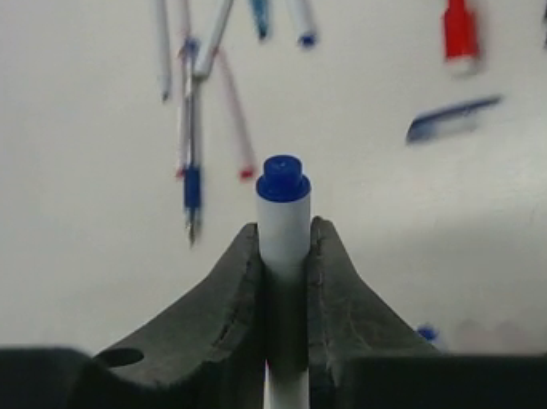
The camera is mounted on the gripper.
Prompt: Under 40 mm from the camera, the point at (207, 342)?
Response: no

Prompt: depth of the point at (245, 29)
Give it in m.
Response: The point at (245, 29) sits about 0.387 m away.

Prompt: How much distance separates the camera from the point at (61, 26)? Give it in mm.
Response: Depth: 523 mm.

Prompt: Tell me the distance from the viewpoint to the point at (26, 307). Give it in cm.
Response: Its depth is about 57.1 cm.

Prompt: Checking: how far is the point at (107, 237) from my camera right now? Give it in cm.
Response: Around 48.8 cm.

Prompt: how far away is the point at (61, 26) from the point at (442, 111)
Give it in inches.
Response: About 14.0 in.

